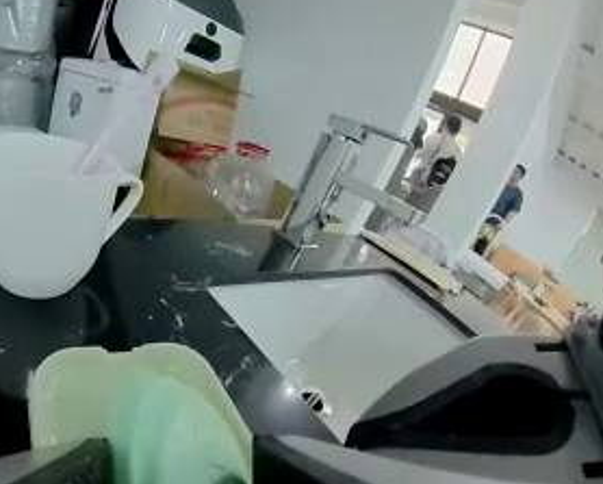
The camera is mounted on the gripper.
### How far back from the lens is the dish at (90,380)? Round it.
The dish at (90,380) is at a depth of 11cm.

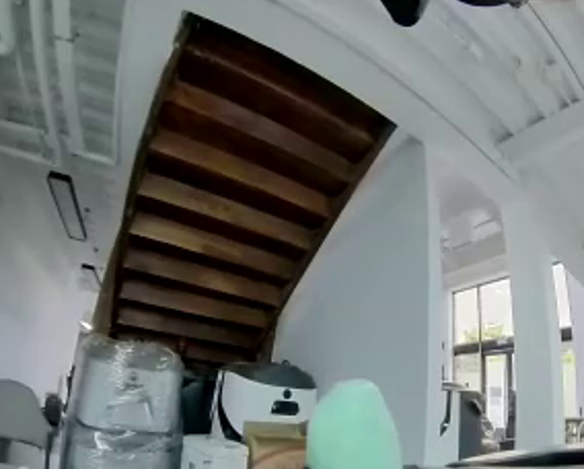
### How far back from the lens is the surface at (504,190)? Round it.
The surface at (504,190) is at a depth of 185cm.

